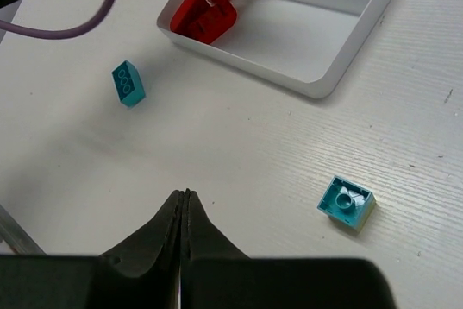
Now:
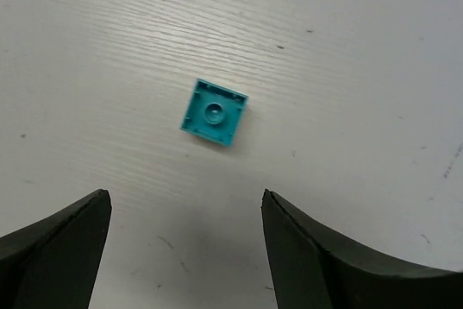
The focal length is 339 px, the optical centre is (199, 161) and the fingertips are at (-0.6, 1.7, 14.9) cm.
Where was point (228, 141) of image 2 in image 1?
[353, 223]
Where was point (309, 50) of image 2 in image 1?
[438, 170]
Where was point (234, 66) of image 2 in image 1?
[370, 175]
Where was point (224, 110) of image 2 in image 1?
[352, 200]
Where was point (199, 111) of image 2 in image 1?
[334, 199]
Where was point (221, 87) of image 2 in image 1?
[351, 183]
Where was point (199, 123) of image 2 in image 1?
[333, 208]
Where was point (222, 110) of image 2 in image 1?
[351, 200]
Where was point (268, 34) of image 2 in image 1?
[402, 156]
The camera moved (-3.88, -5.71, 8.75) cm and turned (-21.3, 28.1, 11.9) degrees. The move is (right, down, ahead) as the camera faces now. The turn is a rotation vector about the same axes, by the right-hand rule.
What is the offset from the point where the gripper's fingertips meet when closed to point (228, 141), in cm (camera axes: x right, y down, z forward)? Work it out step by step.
Same point in image 1: (353, 223)
Lens distortion: small
Without the rotation = (353, 223) rotated by (21.3, -28.1, -11.9) degrees = (173, 80)
Disparity in y = 80 - 141 = -61 px
Pixels from centre = 80 - 161 = -81 px
Depth = (focal length · move down - pixels from centre · move ahead) / disparity = (339 · (-5.71) - (-81) · 8.75) / (-61) = (-1935.69 - (-708.75)) / (-61) = -1226.94 / (-61) = 20.1 cm
Right of the camera = (x - centre x) · depth / focal length = (228 - 199) · 20.1 / 339 = 1.7 cm
Down from the camera = (y - centre y) · depth / focal length = (141 - 161) · 20.1 / 339 = -1.2 cm
From the fingertips = (right, down, depth) - fingertips = (1.7, -1.2, 20.1) - (-0.6, 1.7, 14.9) = (2.3, -2.9, 5.2) cm
Would closing now pinch that exact spot? no
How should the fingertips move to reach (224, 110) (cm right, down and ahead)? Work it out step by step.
Same point in image 1: (352, 200)
Lens distortion: small
Without the rotation = (352, 200) rotated by (21.3, -28.1, -11.9) degrees = (169, 58)
Disparity in x = 169 - 224 = -55 px
Pixels from centre = 169 - 199 = -30 px
Depth = (focal length · move right - pixels from centre · move ahead) / disparity = (339 · (-3.88) - (-30) · 8.75) / (-55) = (-1315.32 - (-262.5)) / (-55) = -1052.82 / (-55) = 19.1 cm
Right of the camera = (x - centre x) · depth / focal length = (224 - 199) · 19.1 / 339 = 1.4 cm
Down from the camera = (y - centre y) · depth / focal length = (110 - 161) · 19.1 / 339 = -2.9 cm
From the fingertips = (right, down, depth) - fingertips = (1.4, -2.9, 19.1) - (-0.6, 1.7, 14.9) = (2.0, -4.6, 4.2) cm
Would closing now pinch that exact spot? no
